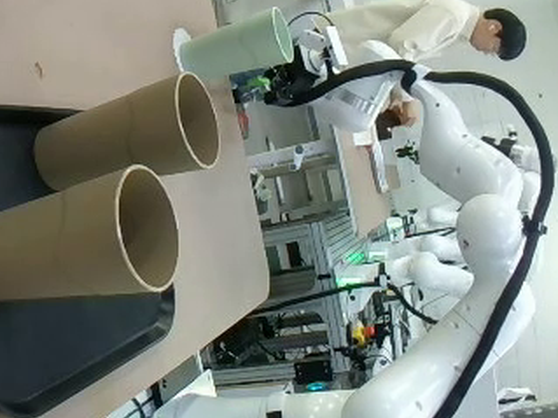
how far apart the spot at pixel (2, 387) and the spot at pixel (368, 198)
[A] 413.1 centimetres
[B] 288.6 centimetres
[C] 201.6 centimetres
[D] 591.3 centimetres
C
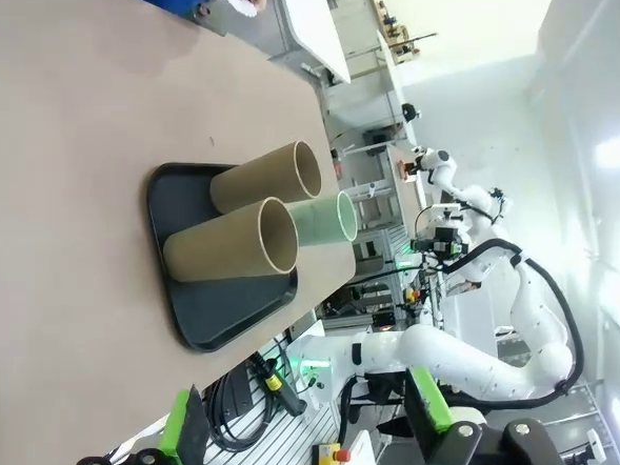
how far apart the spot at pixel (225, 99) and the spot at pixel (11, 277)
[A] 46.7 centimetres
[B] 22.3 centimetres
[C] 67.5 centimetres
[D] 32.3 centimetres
A
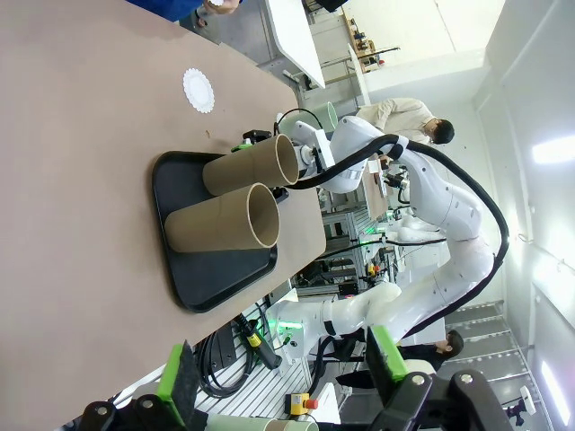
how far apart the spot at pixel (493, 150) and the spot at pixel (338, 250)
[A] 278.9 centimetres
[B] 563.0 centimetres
A
